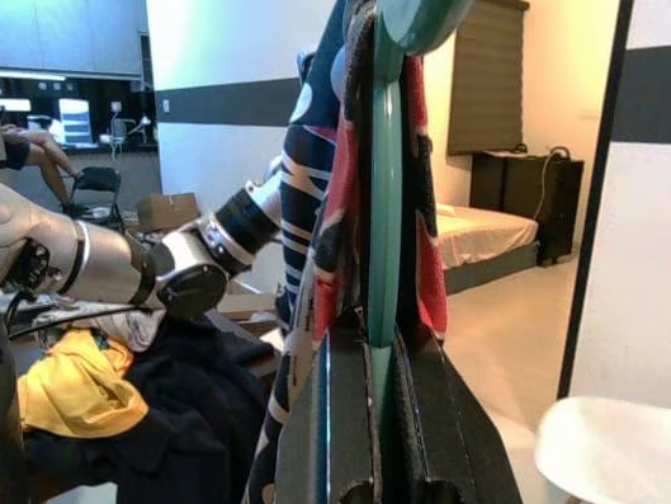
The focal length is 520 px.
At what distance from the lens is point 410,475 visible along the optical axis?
0.067m

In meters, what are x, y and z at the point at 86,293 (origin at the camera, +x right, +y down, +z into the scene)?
(-0.204, 0.034, 0.414)

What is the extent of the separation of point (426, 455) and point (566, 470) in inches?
41.26

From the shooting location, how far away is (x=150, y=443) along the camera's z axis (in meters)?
0.632

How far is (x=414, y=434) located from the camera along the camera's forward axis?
2.73 inches

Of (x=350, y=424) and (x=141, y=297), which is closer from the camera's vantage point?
(x=350, y=424)

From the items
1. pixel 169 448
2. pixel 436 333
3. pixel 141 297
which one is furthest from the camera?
pixel 169 448

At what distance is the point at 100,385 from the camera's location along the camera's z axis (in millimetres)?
652

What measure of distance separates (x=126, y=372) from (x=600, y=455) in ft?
2.906

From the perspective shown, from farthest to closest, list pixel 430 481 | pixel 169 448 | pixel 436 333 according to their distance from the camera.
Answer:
pixel 169 448, pixel 436 333, pixel 430 481

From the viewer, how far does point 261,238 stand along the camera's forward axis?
0.492 m

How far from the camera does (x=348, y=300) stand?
3.72 inches

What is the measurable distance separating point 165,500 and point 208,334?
0.238 metres

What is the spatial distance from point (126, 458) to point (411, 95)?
25.93 inches

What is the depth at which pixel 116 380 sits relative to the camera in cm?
65.2

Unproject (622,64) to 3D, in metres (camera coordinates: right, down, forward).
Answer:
(0.653, -0.429, 1.177)

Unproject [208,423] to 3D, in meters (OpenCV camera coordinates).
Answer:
(-0.182, 0.243, 0.722)

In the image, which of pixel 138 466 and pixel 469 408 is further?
pixel 138 466

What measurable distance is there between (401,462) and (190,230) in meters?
0.475

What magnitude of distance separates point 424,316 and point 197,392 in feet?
2.254

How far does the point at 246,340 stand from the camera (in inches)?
33.60

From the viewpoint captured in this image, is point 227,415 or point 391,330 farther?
point 227,415

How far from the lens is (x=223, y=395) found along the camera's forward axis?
751mm
